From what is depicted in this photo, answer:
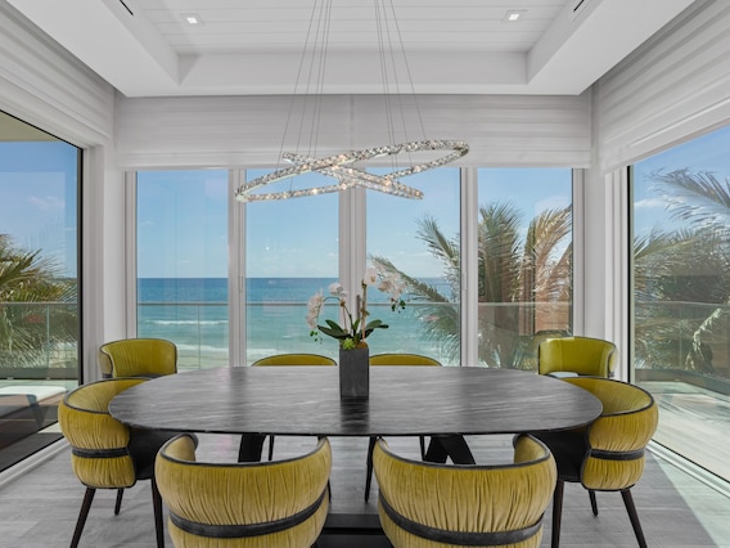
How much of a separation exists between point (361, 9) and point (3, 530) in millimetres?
3459

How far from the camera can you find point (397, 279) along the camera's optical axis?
2.10m

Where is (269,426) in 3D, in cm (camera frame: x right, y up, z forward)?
(-33, -52, 167)

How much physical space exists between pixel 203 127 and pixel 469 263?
2579mm

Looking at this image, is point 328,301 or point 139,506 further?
point 328,301

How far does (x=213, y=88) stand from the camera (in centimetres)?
381

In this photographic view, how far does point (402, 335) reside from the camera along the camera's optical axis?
4.50m

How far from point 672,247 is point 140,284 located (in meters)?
4.30

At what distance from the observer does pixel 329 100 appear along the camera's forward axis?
4.14 meters

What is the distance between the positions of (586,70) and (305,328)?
9.93 feet

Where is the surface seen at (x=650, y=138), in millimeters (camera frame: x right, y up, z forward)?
(1955, 928, 3410)

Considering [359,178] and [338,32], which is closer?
[359,178]

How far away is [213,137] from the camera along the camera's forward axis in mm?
4157

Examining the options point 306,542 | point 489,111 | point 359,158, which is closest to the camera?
point 306,542

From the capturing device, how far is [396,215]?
14.5ft

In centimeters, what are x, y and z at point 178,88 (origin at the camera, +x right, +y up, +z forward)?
(-145, 144, 379)

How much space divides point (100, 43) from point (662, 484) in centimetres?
430

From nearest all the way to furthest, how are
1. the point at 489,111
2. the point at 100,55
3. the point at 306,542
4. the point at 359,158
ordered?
the point at 306,542 → the point at 359,158 → the point at 100,55 → the point at 489,111

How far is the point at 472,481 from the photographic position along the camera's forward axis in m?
1.39

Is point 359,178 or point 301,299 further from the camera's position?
point 301,299

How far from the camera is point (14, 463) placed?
3036 millimetres

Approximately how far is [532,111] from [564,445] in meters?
2.98

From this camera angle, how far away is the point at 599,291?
418 cm
